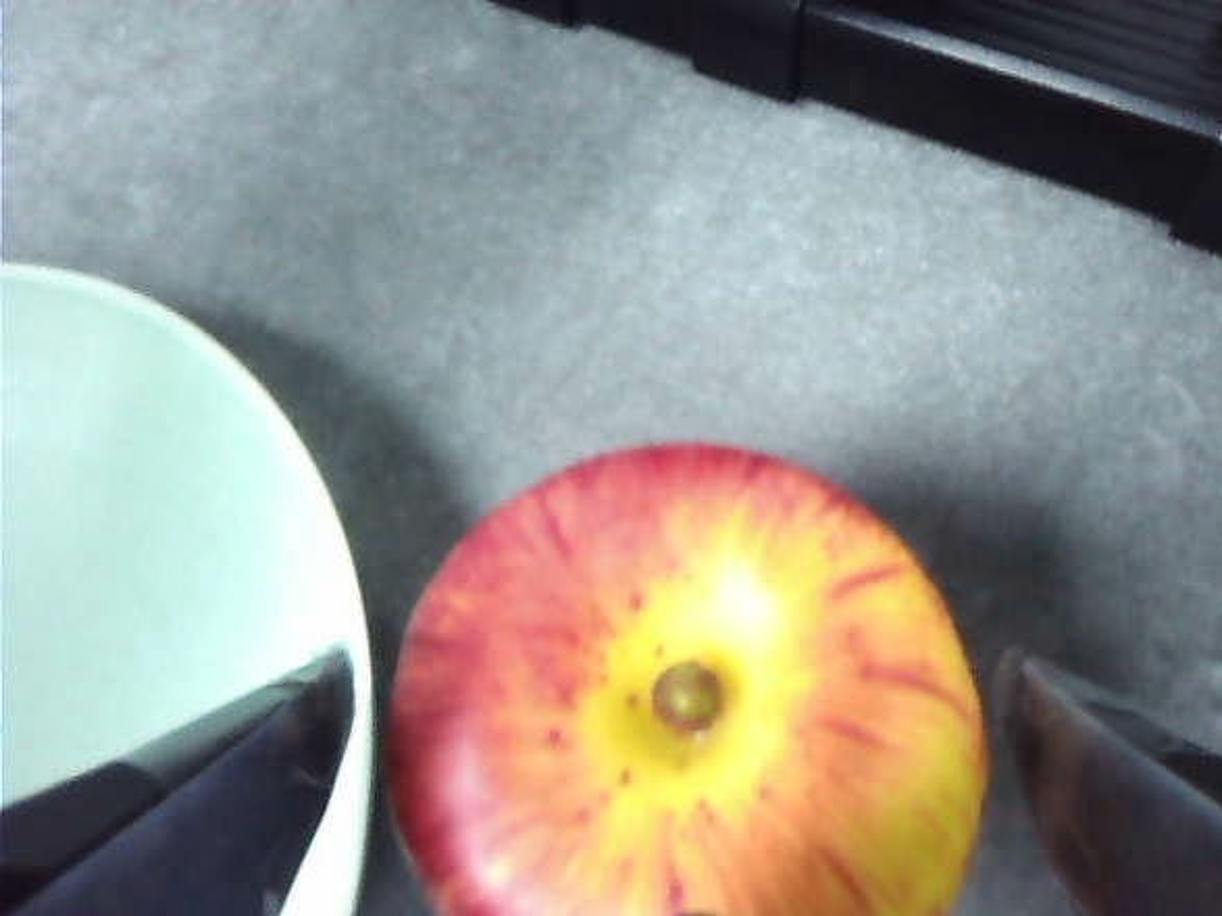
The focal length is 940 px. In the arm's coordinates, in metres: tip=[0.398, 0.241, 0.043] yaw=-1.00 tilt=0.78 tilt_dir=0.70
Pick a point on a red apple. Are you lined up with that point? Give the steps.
Red apple: pixel (833, 623)
Where the gripper would land, going straight down: (681, 677)
Gap right in the image ~ 0.020 m
Gap up in the image ~ -0.002 m
Image right, in the arm's axes = (cos(yaw), sin(yaw)) = (cos(-1.00), sin(-1.00)) = (0.540, -0.841)
Image up, in the arm's axes = (-sin(yaw), cos(yaw)) = (0.841, 0.540)
Move = gap right * image right + gap up * image up = 0.020 * (0.540, -0.841) + (-0.002) * (0.841, 0.540) = (0.009, -0.018) m
New position = tip + move = (0.398, 0.241) + (0.009, -0.018) = (0.407, 0.223) m
Length of the move = sqrt(0.009**2 + (-0.018)**2) = 0.02012 m
Lined up (within 0.02 m)? 0.02012 >= 0.02, so no
